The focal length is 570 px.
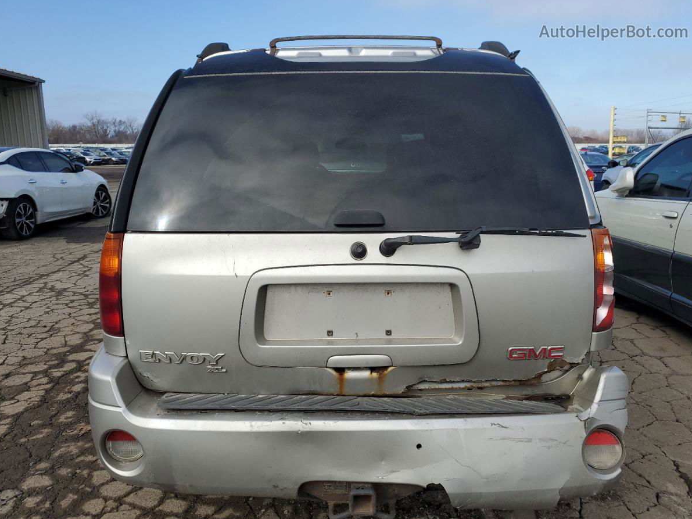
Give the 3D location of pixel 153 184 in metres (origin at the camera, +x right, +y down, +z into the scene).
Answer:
(-0.68, -0.27, 2.03)

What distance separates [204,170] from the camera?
2.02 m

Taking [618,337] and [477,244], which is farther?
[618,337]

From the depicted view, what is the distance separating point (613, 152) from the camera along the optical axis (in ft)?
145

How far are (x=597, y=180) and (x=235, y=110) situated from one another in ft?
50.0

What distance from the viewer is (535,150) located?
2.06 m

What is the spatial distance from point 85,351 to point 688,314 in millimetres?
4497

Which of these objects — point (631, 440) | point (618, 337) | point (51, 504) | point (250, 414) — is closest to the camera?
point (250, 414)

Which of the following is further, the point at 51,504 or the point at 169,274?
the point at 51,504

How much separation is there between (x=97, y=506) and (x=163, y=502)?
28 cm

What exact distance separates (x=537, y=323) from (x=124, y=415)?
143 centimetres

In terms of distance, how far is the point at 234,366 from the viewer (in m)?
1.96

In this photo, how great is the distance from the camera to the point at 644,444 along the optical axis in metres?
2.98

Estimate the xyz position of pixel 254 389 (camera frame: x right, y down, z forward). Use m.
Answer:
(-0.32, 0.46, 1.99)

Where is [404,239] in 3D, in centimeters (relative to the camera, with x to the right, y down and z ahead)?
(19, -7, 188)

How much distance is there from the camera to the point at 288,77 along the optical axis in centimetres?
220

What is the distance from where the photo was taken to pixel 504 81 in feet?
7.23

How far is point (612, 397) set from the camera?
188cm

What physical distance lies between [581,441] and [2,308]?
563 centimetres

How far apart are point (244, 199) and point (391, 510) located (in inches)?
49.6

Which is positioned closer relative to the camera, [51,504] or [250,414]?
[250,414]

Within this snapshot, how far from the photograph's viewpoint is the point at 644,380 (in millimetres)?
3769

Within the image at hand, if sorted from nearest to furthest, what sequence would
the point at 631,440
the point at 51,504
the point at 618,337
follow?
1. the point at 51,504
2. the point at 631,440
3. the point at 618,337
